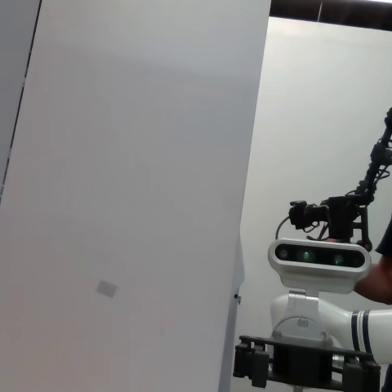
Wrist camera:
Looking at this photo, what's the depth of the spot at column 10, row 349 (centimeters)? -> 81 centimeters
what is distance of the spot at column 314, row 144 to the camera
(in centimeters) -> 242 centimeters
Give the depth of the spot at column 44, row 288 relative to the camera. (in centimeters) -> 83 centimeters
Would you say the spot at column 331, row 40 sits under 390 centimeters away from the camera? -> yep
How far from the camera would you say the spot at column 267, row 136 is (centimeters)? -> 243 centimeters
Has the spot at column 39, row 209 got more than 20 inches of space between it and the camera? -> yep
